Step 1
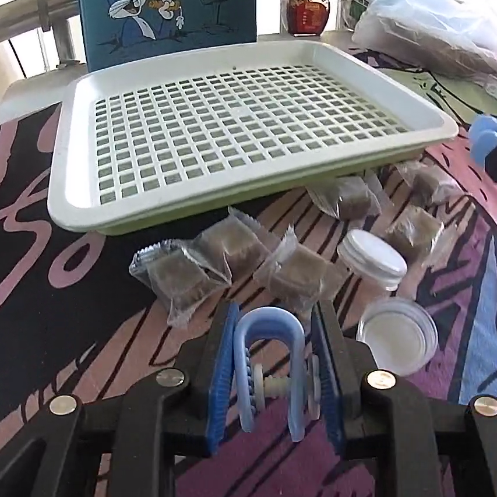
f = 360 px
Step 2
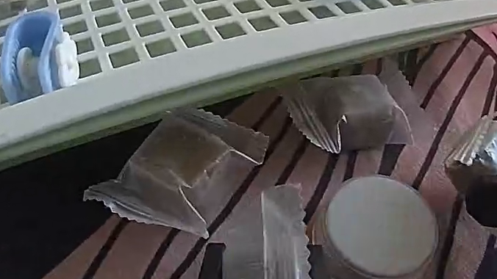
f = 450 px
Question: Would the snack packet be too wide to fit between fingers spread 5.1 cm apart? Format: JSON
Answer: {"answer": false}

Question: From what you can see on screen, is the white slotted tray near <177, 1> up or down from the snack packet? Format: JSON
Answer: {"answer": "up"}

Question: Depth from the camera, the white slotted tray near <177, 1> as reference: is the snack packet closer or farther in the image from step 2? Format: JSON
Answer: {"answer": "closer"}

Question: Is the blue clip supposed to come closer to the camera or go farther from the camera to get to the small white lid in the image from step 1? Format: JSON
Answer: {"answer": "farther"}

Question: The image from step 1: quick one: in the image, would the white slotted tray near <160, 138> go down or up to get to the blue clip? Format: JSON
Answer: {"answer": "down"}

